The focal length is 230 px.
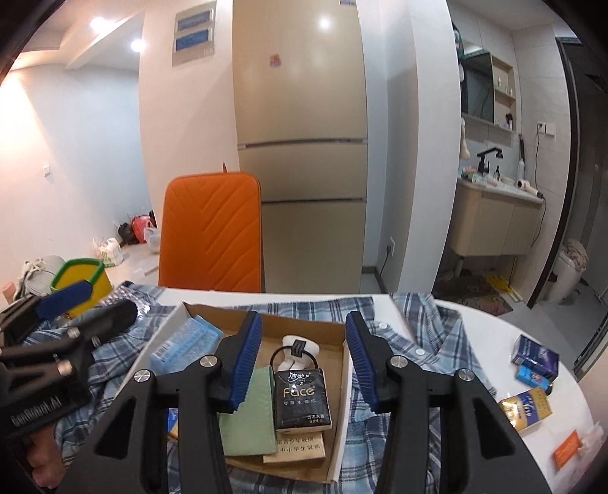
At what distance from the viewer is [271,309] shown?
359 mm

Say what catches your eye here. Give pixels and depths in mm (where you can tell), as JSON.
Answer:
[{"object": "dark blue carton", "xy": [534, 352]}, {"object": "gold carton", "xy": [528, 412]}, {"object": "orange card", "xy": [568, 448]}, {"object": "white tabletop", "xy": [504, 326]}, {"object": "black tissue pack", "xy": [302, 399], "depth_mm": 182}, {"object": "black hair tie", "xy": [293, 352]}]

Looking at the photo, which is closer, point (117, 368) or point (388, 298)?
point (117, 368)

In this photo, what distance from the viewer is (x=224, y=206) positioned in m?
0.54

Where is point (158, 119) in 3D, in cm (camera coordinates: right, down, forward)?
(-100.4, -94.2, 117.4)

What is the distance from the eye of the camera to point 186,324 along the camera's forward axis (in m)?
0.23

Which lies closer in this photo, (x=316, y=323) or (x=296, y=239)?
(x=316, y=323)

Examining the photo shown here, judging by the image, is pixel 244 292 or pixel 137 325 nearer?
pixel 137 325

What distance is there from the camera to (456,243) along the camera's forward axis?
112.7 centimetres

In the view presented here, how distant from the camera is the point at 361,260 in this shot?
3.525ft

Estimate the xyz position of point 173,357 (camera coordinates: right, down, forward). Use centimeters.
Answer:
(-12.7, 9.8, 18.7)

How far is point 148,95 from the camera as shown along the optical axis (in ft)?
3.51

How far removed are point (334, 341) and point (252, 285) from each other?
30.8 cm

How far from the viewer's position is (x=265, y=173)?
0.89m

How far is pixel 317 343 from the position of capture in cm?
28.5

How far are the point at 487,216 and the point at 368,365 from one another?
4.379 feet

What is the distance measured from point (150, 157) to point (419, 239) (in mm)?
1821

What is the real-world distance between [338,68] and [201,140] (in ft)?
3.26
